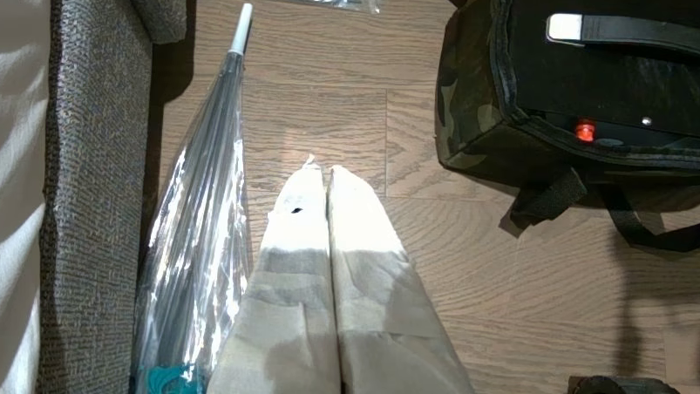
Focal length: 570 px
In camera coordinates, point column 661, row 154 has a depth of 0.561 metres.
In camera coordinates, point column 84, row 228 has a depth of 0.361 metres.
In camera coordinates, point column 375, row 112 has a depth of 0.704 metres.
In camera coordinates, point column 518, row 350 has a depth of 0.668 metres.
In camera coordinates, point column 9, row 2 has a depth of 0.263 metres.
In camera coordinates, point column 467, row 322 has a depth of 0.667 metres.
